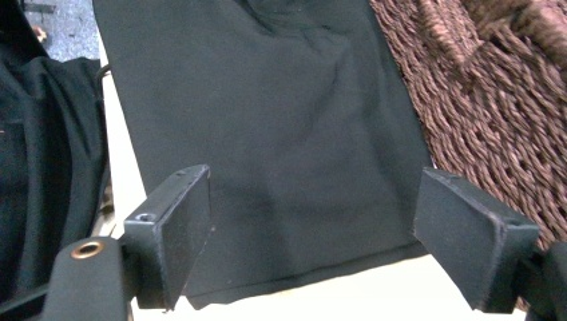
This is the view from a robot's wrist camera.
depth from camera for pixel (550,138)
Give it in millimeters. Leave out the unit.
137
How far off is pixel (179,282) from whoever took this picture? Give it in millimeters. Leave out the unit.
75
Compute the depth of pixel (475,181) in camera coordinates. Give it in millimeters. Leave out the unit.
189
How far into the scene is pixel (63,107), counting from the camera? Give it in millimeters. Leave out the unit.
297
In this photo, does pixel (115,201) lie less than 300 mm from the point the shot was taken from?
Yes
